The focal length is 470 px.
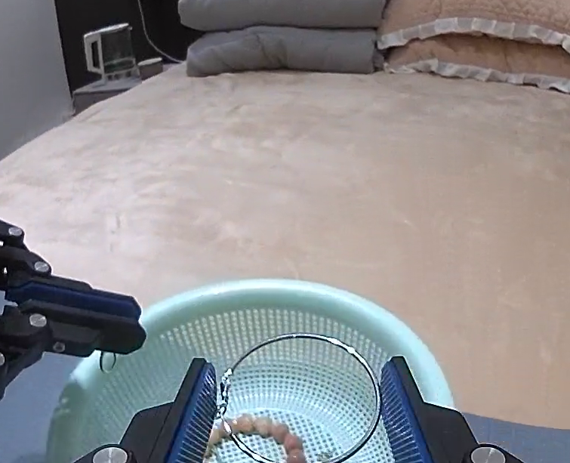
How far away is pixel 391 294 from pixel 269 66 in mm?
1075

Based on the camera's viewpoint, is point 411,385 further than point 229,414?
No

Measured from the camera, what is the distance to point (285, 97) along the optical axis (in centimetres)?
102.4

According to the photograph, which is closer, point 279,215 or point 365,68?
point 279,215

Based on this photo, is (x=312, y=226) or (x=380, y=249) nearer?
(x=380, y=249)

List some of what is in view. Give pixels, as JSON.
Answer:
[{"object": "bangle", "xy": [303, 400]}]

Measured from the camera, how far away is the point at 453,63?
1.183m

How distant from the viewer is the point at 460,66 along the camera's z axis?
1173 millimetres

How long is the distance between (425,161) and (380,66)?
0.716 m

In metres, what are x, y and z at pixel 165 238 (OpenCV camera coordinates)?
(-0.133, 0.007, 0.507)

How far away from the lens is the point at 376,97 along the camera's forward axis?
984mm

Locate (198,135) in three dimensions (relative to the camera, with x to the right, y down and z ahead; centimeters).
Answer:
(-15.9, -17.6, 83.0)

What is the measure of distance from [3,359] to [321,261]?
0.337 m

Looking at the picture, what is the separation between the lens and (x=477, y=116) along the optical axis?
0.844 m

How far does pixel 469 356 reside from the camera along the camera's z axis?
32.1cm

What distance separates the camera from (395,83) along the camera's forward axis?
3.649 ft

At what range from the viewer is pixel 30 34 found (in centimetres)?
185.2

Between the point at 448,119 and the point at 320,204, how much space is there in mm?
427
